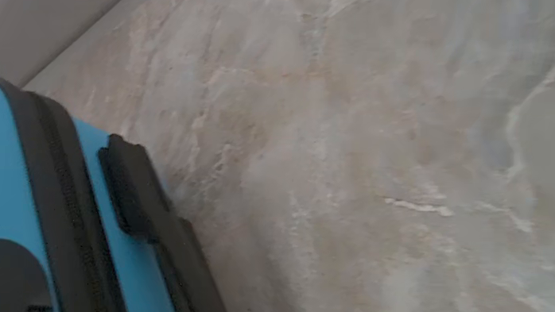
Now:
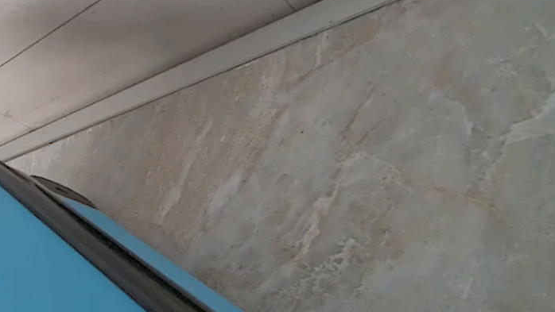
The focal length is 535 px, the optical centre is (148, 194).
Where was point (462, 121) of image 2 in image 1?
[294, 13]
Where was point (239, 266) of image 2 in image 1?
hidden
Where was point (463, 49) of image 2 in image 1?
out of view
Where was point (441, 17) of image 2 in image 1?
out of view
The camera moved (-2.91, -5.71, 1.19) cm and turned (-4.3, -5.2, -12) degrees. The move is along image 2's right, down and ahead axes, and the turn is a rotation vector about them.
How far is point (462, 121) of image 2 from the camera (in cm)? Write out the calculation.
Same point in image 1: (294, 13)
Lens distortion: small, but non-square pixels can throw off triangulation
Estimated depth ~ 25.5 cm
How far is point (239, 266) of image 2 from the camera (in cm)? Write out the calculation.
Same point in image 1: hidden, so can't triangulate
Estimated depth ~ 32.7 cm
